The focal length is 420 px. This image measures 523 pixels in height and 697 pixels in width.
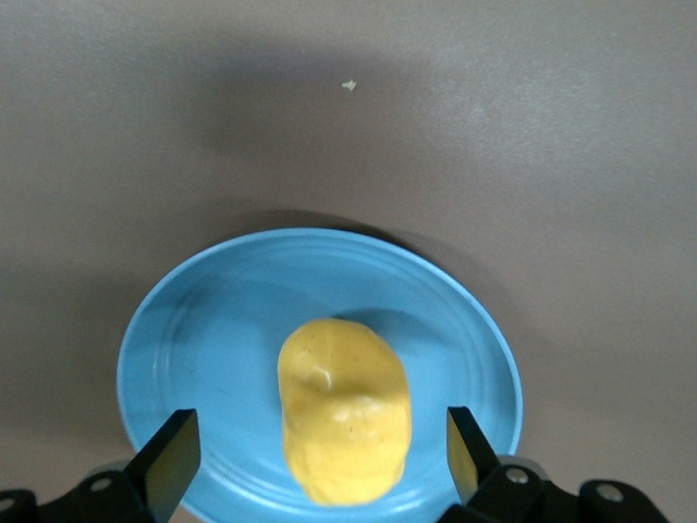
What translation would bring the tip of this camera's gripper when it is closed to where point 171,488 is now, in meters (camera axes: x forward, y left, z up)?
(-0.039, 0.043, -0.008)

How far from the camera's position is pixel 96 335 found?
0.230 m

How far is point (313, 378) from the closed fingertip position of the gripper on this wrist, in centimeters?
1.7

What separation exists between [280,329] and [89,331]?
0.356ft

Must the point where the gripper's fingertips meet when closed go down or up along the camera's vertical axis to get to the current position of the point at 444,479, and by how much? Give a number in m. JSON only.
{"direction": "down", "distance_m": 0.058}

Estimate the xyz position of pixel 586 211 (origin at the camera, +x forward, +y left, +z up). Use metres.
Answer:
(0.187, -0.105, 0.023)

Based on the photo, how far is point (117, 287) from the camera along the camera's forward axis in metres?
0.218

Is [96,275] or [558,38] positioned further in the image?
[96,275]

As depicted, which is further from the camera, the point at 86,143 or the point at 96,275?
the point at 96,275

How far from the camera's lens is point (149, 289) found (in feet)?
0.713

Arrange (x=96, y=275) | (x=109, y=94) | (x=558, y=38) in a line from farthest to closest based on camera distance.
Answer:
(x=96, y=275) > (x=109, y=94) > (x=558, y=38)

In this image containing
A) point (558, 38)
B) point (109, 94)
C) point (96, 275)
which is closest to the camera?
point (558, 38)

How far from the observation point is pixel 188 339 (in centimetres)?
21.7

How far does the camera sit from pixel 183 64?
0.178m

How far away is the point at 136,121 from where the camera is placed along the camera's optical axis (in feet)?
0.617

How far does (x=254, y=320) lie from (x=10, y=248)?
0.132 meters

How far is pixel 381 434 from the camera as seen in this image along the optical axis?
175 millimetres

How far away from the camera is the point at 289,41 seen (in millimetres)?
172

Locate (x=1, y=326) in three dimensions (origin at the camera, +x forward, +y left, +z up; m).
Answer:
(0.232, 0.194, -0.035)

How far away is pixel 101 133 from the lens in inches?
7.53

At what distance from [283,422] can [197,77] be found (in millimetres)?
155

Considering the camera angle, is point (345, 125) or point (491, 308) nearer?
point (345, 125)

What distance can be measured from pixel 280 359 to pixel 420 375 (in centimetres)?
7.4

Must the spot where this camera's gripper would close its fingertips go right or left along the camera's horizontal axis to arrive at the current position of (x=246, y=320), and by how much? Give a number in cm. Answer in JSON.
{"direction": "left", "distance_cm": 4.2}

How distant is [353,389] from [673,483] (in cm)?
20.2

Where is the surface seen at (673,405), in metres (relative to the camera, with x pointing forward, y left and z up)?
(0.217, -0.167, -0.074)

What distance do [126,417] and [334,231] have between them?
0.489 feet
